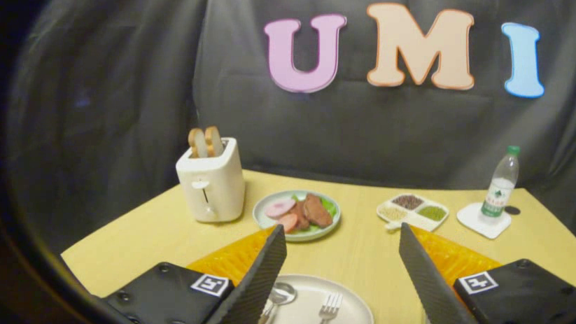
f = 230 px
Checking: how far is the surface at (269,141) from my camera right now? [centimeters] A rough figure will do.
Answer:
85 cm
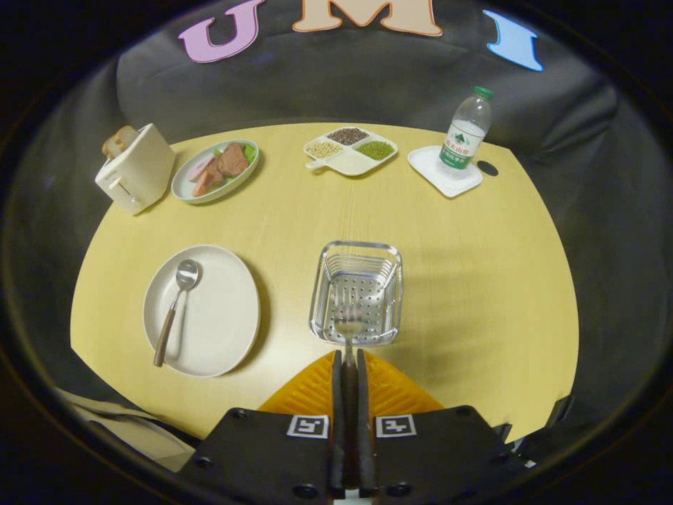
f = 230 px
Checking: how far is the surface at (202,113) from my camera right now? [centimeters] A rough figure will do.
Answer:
52 cm
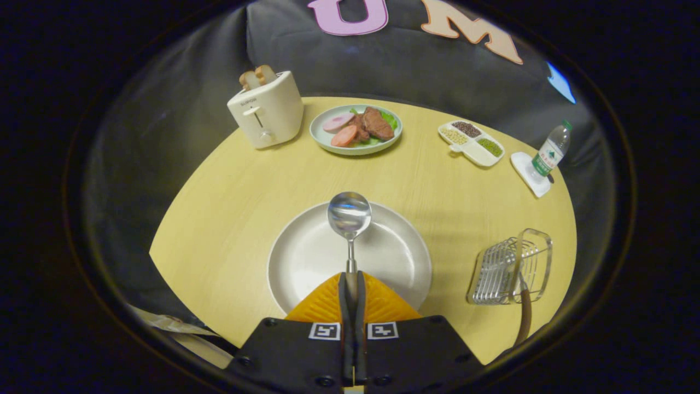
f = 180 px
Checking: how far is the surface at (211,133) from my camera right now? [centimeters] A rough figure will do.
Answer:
62 cm
